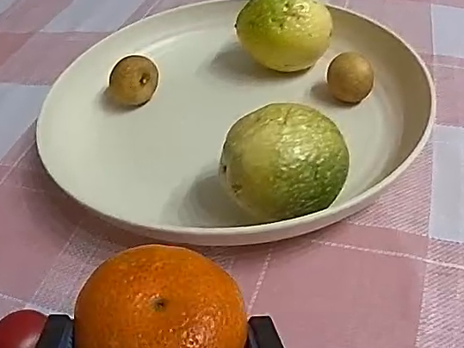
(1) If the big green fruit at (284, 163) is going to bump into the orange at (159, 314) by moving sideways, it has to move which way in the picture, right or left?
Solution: left
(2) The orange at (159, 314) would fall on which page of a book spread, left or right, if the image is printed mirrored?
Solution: right
